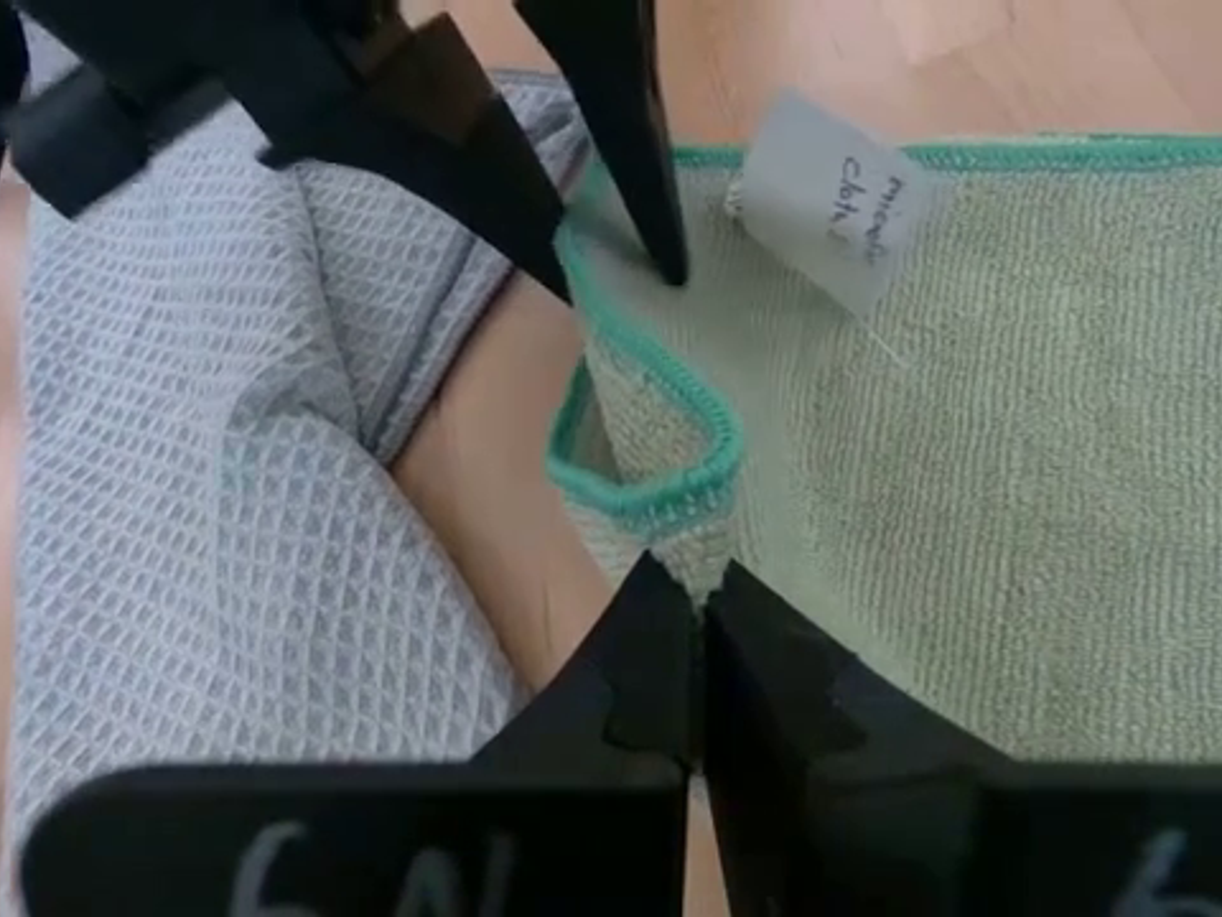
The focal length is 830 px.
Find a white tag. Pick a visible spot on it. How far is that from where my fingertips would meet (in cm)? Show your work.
Where the fingertips would meet: pixel (702, 600), depth ≈ 10.9 cm
White tag: pixel (833, 205), depth ≈ 17.2 cm
Forward = object depth - fingertip depth = 17.2 - 10.9 = 6.3 cm
Right of the fingertips ≈ 3.4 cm
Down from the fingertips ≈ -7.1 cm
Distance = sqrt(forward^2 + right^2 + down^2) = sqrt(6.3^2 + 3.4^2 + (-7.1)^2) = 10.1 cm
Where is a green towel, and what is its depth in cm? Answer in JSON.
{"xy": [1070, 475], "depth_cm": 15.3}
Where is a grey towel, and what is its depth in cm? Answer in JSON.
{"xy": [250, 625], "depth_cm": 20.0}
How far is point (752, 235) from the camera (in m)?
0.19
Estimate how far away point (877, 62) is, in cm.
21.6
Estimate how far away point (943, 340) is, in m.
0.17
